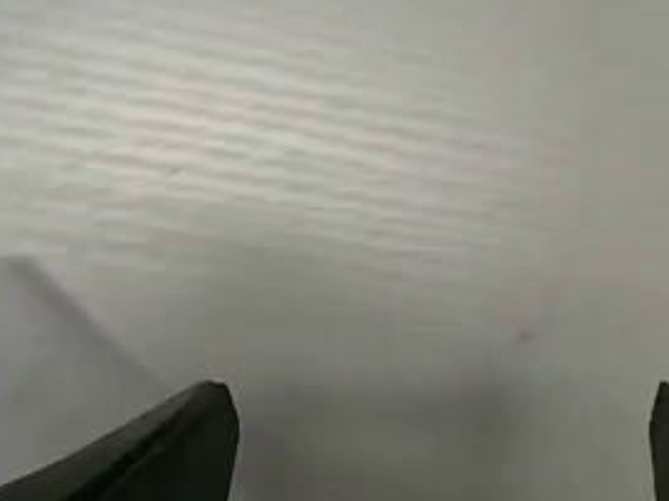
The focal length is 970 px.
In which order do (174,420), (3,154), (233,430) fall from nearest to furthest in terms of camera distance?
1. (174,420)
2. (233,430)
3. (3,154)

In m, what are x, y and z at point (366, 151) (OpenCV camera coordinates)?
(0.008, -0.021, 0.212)

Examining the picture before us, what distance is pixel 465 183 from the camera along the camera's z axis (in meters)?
0.214

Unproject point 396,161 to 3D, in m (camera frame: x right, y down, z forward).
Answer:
(0.014, -0.019, 0.213)

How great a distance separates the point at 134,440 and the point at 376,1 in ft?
0.411

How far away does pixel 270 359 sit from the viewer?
21.0cm

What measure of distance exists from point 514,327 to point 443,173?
0.124ft

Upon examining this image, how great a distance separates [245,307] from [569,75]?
8.8 cm

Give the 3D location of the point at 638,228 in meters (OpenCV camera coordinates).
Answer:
(0.070, -0.005, 0.218)

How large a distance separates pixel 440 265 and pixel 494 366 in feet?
0.085

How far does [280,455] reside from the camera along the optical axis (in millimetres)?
211

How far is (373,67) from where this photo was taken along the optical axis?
21.2cm

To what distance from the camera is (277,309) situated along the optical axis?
0.211m

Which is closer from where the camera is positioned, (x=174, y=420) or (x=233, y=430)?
(x=174, y=420)

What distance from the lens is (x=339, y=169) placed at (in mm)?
212

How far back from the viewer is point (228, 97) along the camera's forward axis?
21.0cm

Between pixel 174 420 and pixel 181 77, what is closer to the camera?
pixel 174 420

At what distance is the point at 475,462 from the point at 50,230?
10.3 cm

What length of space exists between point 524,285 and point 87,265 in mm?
93

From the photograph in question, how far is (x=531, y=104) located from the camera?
0.215 meters

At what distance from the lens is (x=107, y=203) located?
208 millimetres

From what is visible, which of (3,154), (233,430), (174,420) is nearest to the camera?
(174,420)

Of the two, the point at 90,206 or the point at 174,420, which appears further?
the point at 90,206
